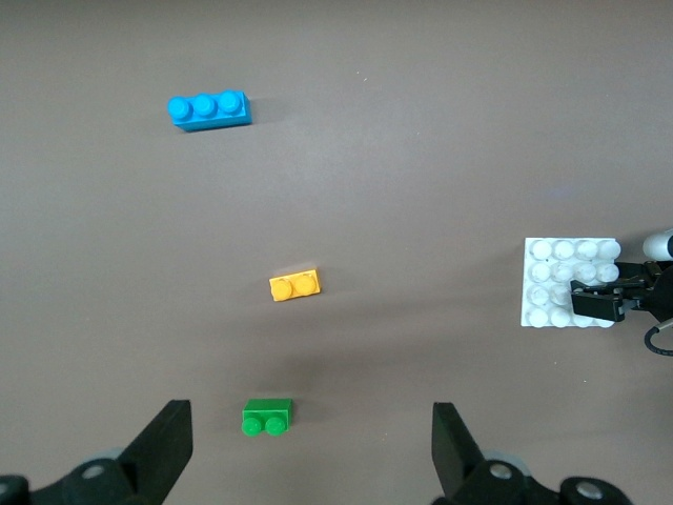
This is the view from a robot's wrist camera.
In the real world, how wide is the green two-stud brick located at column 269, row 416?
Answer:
0.066 metres
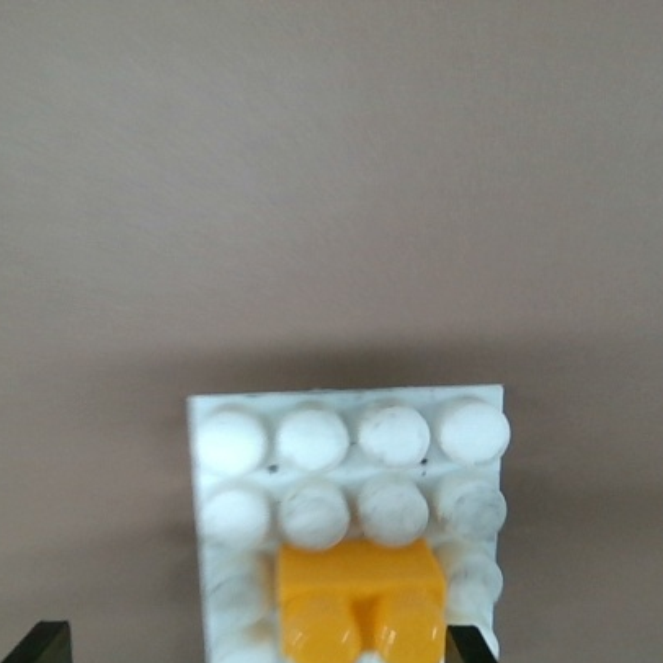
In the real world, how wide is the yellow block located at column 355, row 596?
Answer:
0.035 metres
